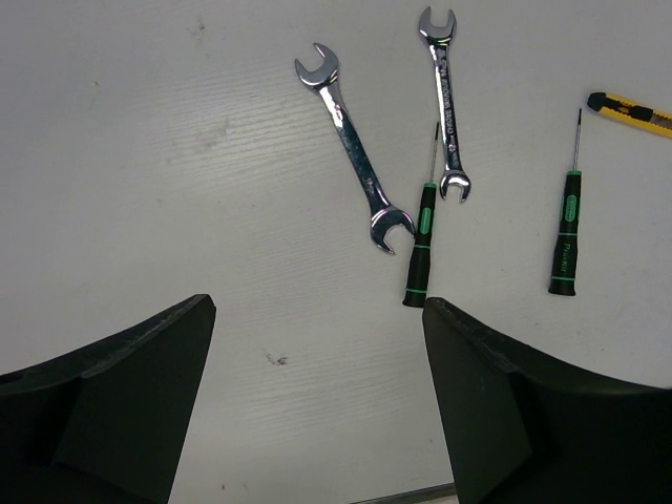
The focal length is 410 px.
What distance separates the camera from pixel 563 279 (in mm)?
317

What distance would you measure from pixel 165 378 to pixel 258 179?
0.24 metres

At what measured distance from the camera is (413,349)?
0.34 metres

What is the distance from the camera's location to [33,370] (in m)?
0.08

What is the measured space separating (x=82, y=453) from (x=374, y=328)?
27.4 centimetres

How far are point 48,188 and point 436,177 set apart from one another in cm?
31.3

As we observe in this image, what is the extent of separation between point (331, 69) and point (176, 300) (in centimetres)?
22.1

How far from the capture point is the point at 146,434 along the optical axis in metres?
0.10

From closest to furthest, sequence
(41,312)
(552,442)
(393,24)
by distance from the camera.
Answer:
(552,442) < (393,24) < (41,312)

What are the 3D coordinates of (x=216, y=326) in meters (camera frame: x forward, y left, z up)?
(0.337, 0.095, -0.055)

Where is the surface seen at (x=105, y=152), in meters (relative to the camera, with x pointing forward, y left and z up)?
(0.327, 0.182, 0.085)

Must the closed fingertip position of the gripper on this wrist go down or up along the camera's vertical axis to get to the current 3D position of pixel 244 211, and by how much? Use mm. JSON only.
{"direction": "up", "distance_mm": 55}

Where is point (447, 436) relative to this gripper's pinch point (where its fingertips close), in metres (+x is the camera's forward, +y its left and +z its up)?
(-0.030, -0.039, -0.035)

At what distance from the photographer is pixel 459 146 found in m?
0.32

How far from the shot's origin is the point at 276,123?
1.056 feet

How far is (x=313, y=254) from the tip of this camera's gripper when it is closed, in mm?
182

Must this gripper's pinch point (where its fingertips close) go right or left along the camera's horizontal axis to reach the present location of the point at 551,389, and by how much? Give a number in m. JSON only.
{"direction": "right", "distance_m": 0.041}

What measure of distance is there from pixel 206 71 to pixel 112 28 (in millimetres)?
81

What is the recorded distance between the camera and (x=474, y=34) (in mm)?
313

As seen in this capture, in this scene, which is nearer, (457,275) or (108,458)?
(108,458)

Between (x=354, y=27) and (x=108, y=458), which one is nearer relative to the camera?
(x=108, y=458)

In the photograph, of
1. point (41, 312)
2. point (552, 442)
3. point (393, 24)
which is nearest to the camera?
point (552, 442)

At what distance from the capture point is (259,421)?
1.128ft

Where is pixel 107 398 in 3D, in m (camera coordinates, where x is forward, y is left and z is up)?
(0.081, 0.045, -0.028)

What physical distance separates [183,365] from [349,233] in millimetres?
221

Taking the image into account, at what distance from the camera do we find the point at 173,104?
1.057 feet

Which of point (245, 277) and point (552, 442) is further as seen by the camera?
point (245, 277)
